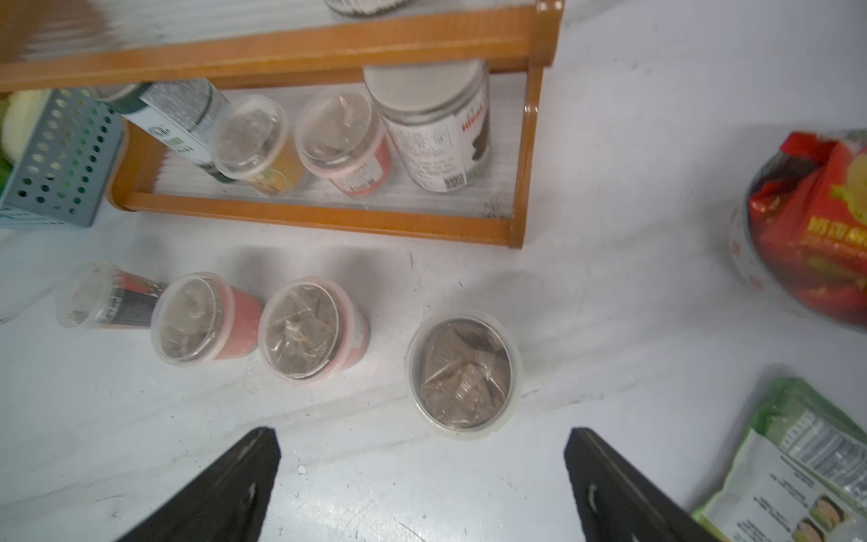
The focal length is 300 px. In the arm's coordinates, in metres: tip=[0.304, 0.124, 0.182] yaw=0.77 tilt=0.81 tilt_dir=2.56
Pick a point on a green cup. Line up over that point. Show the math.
Green cup: at (464, 378)
Spot straight below the gripper: (460, 411)
Gap right in the image ≈ 0.003 m
Gap up in the image ≈ 0.018 m
Image right, in the arm's axes = (cos(yaw), sin(yaw)) = (cos(0.77), sin(0.77)) = (0.718, 0.696)
Image up, in the arm's axes = (-sin(yaw), cos(yaw)) = (-0.696, 0.718)
Move = gap right * image right + gap up * image up = 0.003 * (0.718, 0.696) + 0.018 * (-0.696, 0.718) = (-0.010, 0.015) m
Target = tip + move = (0.304, 0.124) + (-0.010, 0.015) = (0.294, 0.139) m
Distance to move = sqrt((-0.010)^2 + 0.015^2) = 0.018 m
Lined up to begin with (within 0.02 m)? 0.018 < 0.02, so yes
